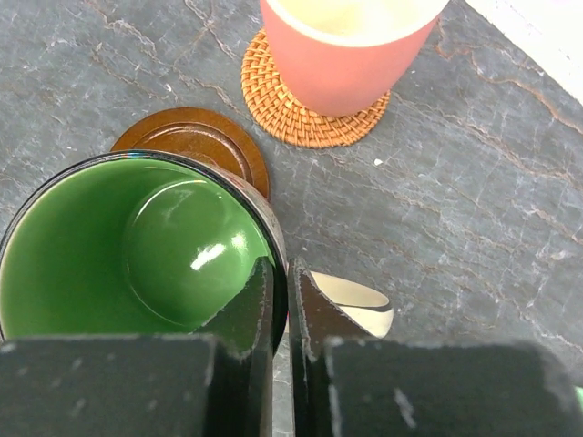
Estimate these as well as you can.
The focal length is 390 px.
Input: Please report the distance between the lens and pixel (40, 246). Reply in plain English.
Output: Around 14.7 cm.
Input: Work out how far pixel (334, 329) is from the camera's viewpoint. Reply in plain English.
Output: Around 8.1 cm.
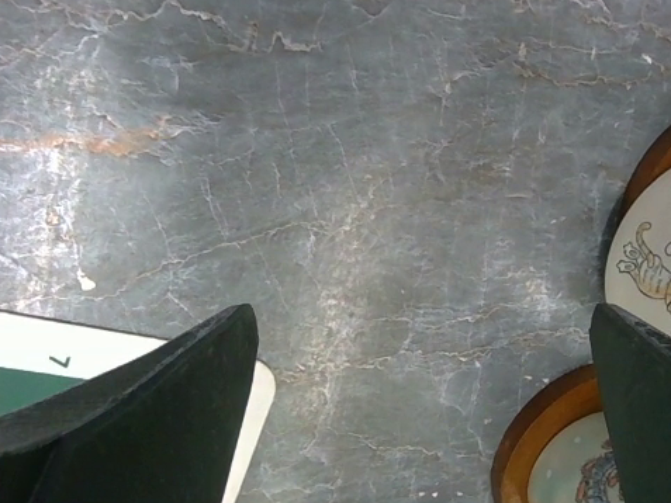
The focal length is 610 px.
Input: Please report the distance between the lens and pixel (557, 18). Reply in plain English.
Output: Around 22.3 cm.
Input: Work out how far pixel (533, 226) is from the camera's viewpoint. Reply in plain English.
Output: Around 25.3 cm.
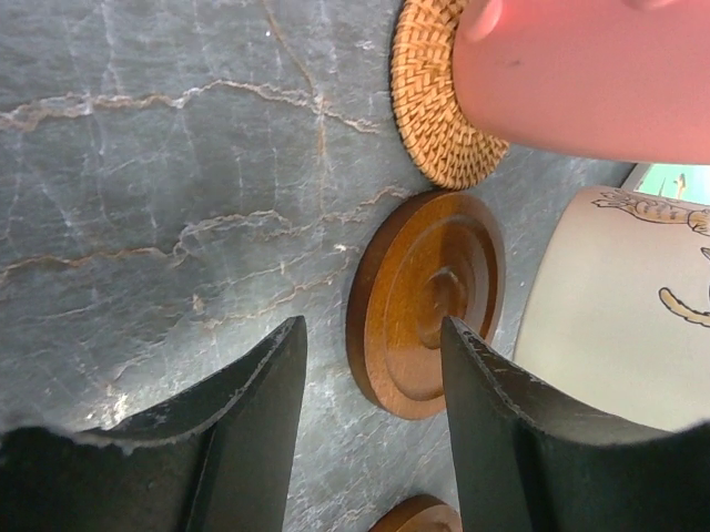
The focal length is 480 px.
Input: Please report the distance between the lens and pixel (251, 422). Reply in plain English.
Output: Around 8.2 cm.
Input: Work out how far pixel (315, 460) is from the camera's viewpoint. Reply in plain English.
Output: Around 19.9 cm.
